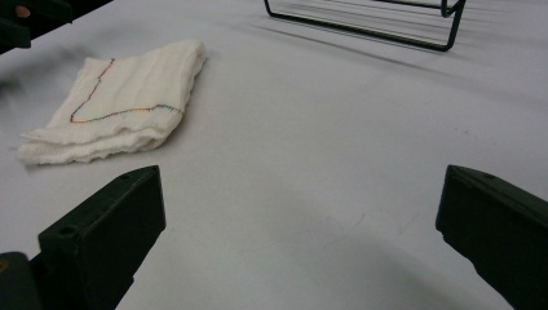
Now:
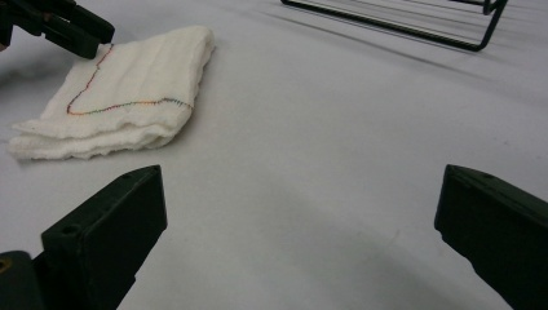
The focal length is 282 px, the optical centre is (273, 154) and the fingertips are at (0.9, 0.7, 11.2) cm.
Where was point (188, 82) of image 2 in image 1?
[179, 89]
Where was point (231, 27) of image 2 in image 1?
[222, 40]
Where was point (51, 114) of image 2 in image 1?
[56, 123]
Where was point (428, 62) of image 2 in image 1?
[400, 63]
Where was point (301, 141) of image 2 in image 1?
[284, 139]
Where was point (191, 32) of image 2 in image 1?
[184, 46]
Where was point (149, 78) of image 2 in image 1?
[144, 87]
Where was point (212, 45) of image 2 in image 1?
[204, 57]
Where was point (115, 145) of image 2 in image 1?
[113, 148]
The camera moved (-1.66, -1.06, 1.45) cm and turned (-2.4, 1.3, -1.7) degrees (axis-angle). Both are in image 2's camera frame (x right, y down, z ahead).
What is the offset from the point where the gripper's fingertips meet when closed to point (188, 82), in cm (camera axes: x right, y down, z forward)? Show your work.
Same point in image 1: (179, 89)
Lens distortion: small
With the camera's turn undone = (179, 89) rotated by (2.4, -1.3, 1.7) degrees = (173, 73)
Shift in x = 173 - 188 = -15 px
Pixels from centre = 173 - 273 = -100 px
Depth = (focal length · move right - pixels from centre · move ahead) / shift = (282 · (-1.66) - (-100) · 1.45) / (-15) = (-468.12 - (-145)) / (-15) = -323.12 / (-15) = 21.5 cm
Right of the camera = (x - centre x) · depth / focal length = (188 - 273) · 21.5 / 282 = -6.5 cm
Down from the camera = (y - centre y) · depth / focal length = (82 - 154) · 21.5 / 282 = -5.5 cm
Offset = (right, down, depth) - fingertips = (-6.5, -5.5, 21.5) - (0.9, 0.7, 11.2) = (-7.4, -6.2, 10.3) cm
Between the fingers? no
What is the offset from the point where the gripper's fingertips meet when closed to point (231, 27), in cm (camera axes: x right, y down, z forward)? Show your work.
Same point in image 1: (222, 40)
Lens distortion: small
With the camera's turn undone = (222, 40) rotated by (2.4, -1.3, 1.7) degrees = (218, 24)
Shift in x = 218 - 231 = -13 px
Pixels from centre = 218 - 273 = -55 px
Depth = (focal length · move right - pixels from centre · move ahead) / shift = (282 · (-1.66) - (-55) · 1.45) / (-13) = (-468.12 - (-79.75)) / (-13) = -388.37 / (-13) = 29.9 cm
Right of the camera = (x - centre x) · depth / focal length = (231 - 273) · 29.9 / 282 = -4.5 cm
Down from the camera = (y - centre y) · depth / focal length = (27 - 154) · 29.9 / 282 = -13.5 cm
Offset = (right, down, depth) - fingertips = (-4.5, -13.5, 29.9) - (0.9, 0.7, 11.2) = (-5.4, -14.2, 18.7) cm
Between the fingers? no
